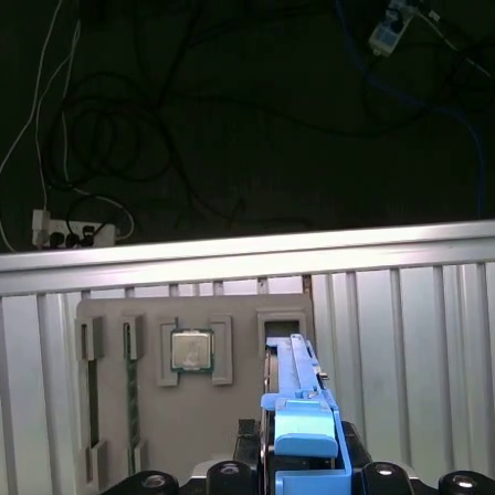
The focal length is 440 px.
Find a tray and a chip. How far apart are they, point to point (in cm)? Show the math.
Tray: at (198, 420), depth: about 38.5 cm
Chip: at (191, 351), depth: about 37.4 cm
Gap across the image: about 6.3 cm
Depth gap = 38.5 - 37.4 = 1.1 cm
Distance = sqrt(gap across the image^2 + depth gap^2) = sqrt(6.3^2 + 1.1^2) = 6.4 cm
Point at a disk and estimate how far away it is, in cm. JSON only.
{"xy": [295, 366], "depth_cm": 18.6}
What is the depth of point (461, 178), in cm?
125.0
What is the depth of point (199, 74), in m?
1.220
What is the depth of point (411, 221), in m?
1.250
